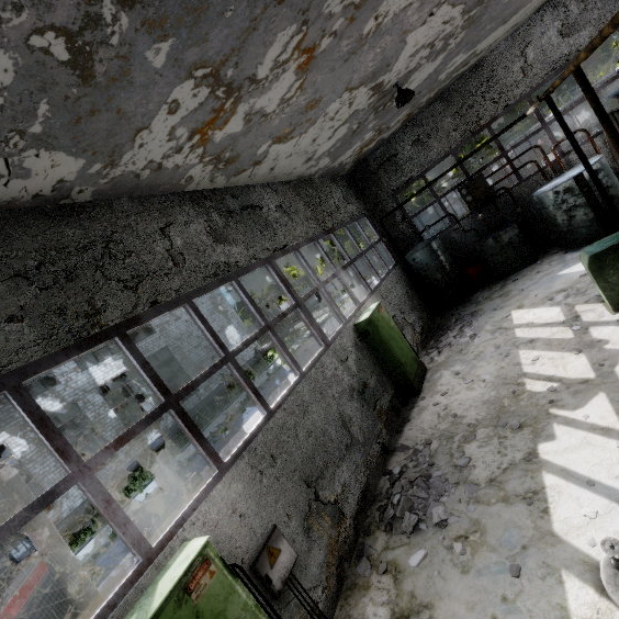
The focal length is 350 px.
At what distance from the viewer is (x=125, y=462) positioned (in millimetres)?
24897

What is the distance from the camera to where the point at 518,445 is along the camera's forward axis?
5687 mm

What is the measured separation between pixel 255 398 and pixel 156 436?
26.0 metres

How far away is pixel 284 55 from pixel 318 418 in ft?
19.3

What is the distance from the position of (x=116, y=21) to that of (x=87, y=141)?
1.44 metres

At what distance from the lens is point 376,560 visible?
526 centimetres

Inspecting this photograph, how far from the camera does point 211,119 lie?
5332mm

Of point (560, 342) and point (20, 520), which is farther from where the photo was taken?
point (560, 342)

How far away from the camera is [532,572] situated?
387cm

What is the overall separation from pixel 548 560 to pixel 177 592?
13.2ft

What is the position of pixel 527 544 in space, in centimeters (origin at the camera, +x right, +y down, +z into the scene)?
(263, 286, 418)

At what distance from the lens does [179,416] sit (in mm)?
4605

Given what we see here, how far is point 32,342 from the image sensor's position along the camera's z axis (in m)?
3.73

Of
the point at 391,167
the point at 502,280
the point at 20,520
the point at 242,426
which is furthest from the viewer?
the point at 242,426

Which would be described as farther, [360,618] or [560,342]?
[560,342]

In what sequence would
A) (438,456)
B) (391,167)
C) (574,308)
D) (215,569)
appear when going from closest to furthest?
1. (215,569)
2. (438,456)
3. (574,308)
4. (391,167)

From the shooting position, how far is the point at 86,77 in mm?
3408

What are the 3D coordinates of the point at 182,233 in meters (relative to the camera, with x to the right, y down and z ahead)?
(-2.26, -1.34, 6.26)

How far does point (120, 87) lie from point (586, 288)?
10515 mm

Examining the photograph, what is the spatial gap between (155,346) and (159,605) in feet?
101

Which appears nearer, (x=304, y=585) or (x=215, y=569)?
(x=215, y=569)

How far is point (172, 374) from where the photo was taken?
34558 millimetres

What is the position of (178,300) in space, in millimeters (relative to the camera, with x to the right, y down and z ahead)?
(-2084, -135, 5527)
